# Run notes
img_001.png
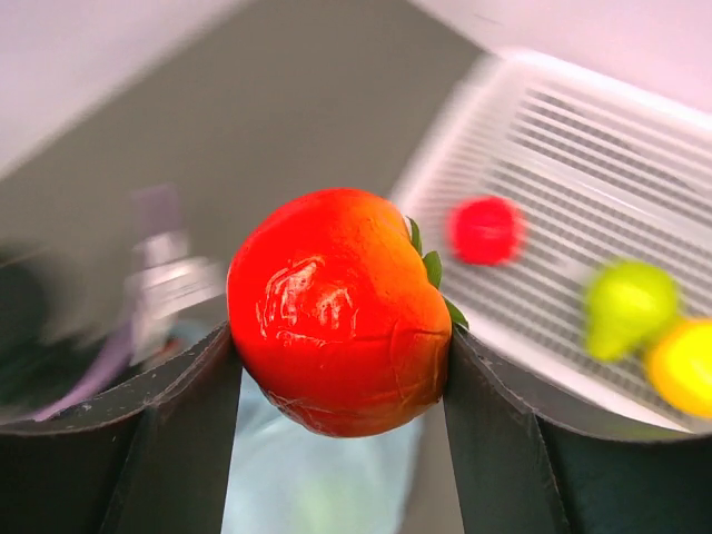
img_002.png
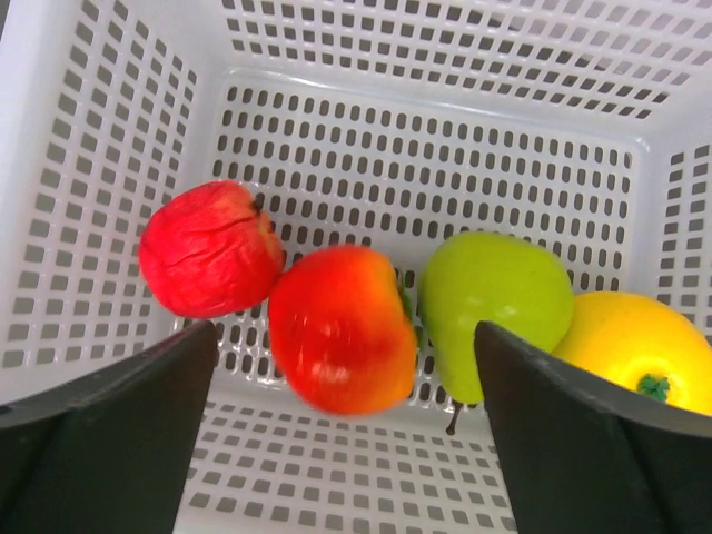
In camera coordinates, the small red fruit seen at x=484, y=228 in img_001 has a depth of 39 cm.
